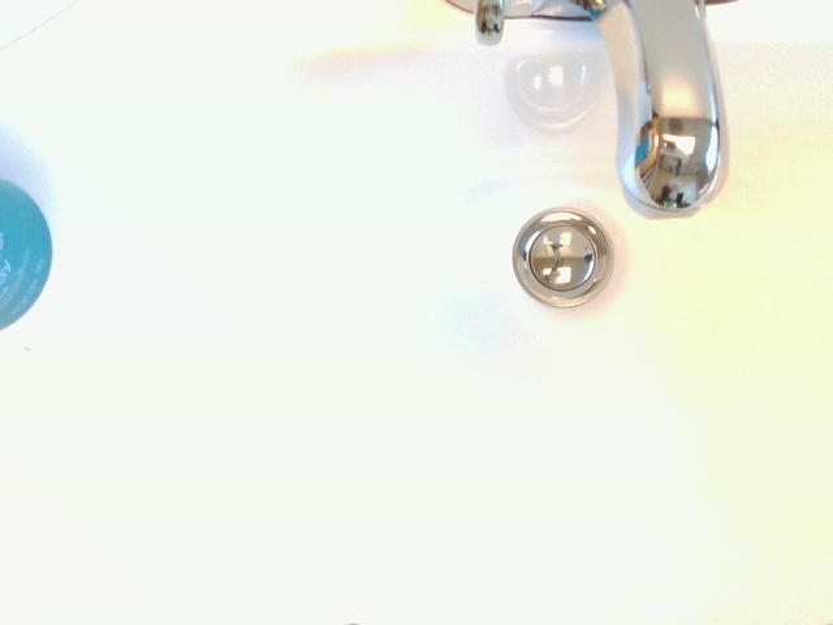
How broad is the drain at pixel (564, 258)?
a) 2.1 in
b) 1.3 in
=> a
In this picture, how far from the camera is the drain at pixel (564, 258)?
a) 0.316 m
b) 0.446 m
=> b
